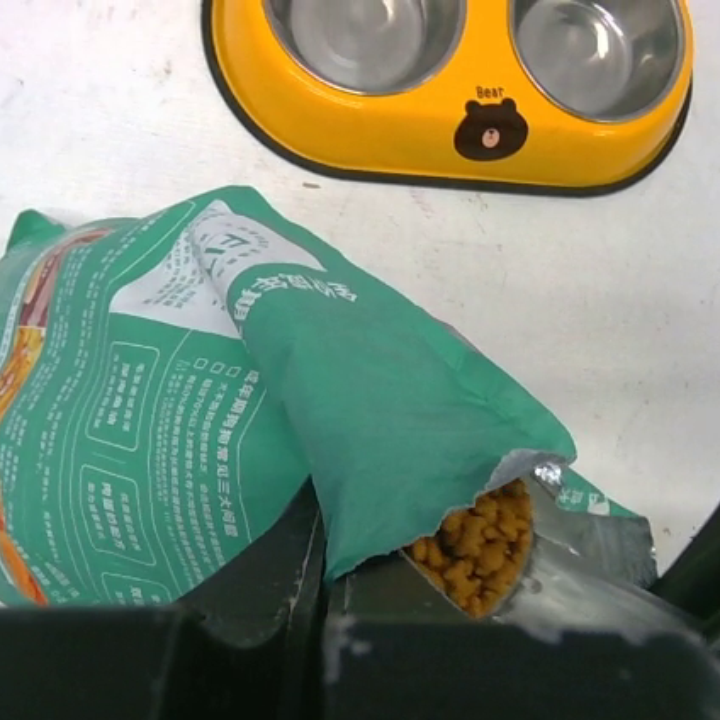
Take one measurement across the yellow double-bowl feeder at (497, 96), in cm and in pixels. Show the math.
True span ≈ 34.1 cm
Edges: (225, 96), (688, 96)
Apparent span = 688 − 225 = 463 px
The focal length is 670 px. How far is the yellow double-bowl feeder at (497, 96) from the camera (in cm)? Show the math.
Depth = focal length × true span / apparent span = 670 × 34.1 / 463 = 49.3 cm
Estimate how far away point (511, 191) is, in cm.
50.3
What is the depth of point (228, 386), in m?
0.155
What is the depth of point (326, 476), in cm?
11.1
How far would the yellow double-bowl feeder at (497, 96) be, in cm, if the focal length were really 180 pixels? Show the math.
Depth = focal length × true span / apparent span = 180 × 34.1 / 463 = 13.3 cm
